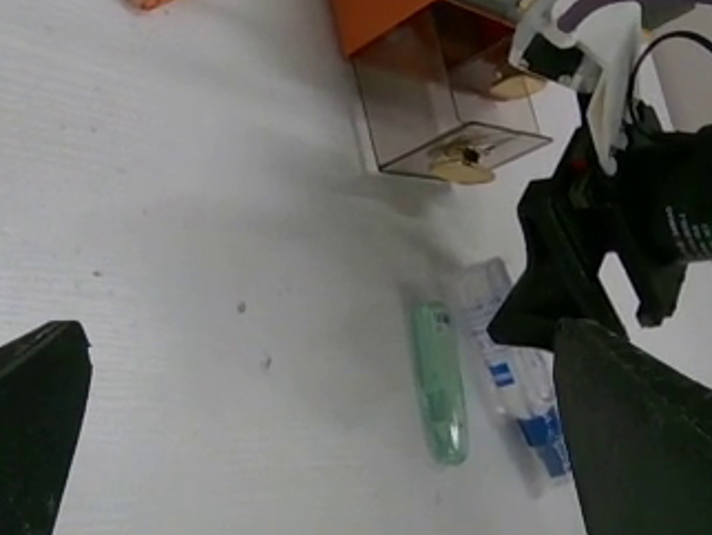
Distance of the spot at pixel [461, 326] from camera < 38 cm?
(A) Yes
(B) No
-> B
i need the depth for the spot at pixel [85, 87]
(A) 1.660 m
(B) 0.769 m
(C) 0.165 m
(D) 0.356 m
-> D
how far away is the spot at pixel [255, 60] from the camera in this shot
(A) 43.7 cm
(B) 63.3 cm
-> A
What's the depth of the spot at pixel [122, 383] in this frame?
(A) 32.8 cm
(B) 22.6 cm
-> A
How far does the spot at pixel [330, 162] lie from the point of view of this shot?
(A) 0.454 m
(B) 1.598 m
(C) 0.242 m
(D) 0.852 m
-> A
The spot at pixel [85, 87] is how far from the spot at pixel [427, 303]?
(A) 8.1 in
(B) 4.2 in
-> A
